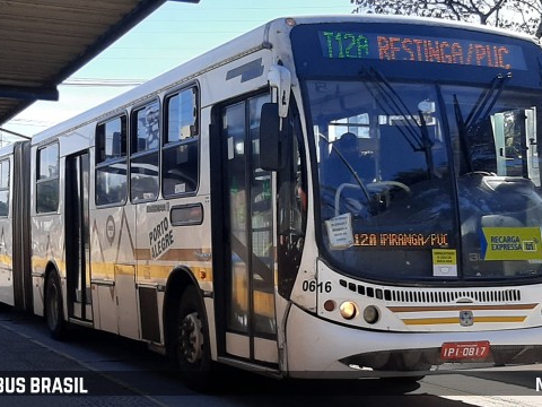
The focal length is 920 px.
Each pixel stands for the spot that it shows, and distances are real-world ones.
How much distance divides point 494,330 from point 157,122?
15.0ft

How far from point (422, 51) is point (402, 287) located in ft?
6.64

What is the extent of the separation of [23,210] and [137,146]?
637 centimetres

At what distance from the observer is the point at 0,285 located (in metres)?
17.9

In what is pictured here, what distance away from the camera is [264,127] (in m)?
7.11

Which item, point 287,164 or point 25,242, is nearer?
point 287,164

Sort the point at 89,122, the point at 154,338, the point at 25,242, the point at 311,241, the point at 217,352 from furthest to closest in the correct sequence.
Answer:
the point at 25,242
the point at 89,122
the point at 154,338
the point at 217,352
the point at 311,241

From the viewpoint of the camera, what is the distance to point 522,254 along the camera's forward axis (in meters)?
7.34

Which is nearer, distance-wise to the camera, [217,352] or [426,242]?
[426,242]

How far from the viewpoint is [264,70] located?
7.65 metres

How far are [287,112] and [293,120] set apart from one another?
92mm

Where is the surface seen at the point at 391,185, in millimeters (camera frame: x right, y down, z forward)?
(940, -137, 7181)

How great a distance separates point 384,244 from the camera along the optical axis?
704 cm

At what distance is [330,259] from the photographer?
692 cm

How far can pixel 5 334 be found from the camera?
593 inches

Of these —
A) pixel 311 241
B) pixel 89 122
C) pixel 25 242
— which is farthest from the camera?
pixel 25 242

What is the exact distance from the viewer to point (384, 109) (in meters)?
7.30

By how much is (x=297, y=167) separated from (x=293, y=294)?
98cm

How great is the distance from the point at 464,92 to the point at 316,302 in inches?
86.2

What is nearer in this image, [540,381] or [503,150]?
[503,150]

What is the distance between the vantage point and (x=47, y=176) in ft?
48.4

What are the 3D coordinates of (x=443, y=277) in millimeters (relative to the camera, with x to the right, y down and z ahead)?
(1330, 571, 7088)

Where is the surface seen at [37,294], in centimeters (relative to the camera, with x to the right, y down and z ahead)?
(-386, 151, 1526)
